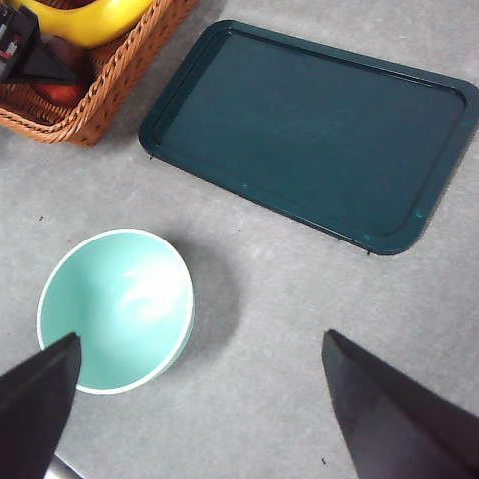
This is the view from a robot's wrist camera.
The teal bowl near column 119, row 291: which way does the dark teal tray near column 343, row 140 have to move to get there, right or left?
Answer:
left
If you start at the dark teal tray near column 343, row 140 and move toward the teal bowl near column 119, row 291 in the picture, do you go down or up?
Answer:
down
